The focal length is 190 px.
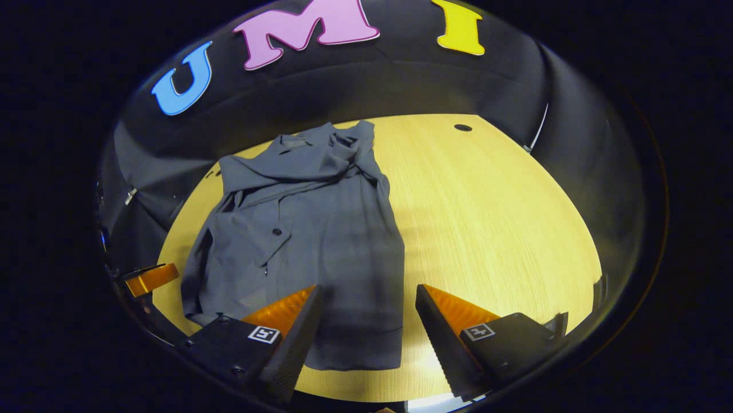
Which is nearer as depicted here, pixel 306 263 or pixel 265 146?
pixel 306 263

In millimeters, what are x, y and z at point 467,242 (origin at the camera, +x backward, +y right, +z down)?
(-220, 136, 48)

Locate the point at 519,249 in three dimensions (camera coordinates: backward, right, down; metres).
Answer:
(-0.191, 0.219, 0.062)

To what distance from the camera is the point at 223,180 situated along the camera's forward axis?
0.328 meters

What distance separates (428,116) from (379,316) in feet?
2.025

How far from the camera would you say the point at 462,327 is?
2.83 inches

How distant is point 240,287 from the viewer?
20.2cm

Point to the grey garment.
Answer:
[309,230]

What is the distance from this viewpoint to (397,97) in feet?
1.470

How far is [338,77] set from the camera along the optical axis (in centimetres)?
36.6

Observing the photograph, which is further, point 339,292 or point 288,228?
point 288,228

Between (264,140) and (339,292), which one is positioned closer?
(339,292)

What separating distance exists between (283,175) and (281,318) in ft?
0.980

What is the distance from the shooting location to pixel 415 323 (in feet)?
0.538

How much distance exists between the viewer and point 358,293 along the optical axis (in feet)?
0.625

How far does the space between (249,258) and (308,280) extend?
110 mm

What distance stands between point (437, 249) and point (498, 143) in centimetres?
39.6

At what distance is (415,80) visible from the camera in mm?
388
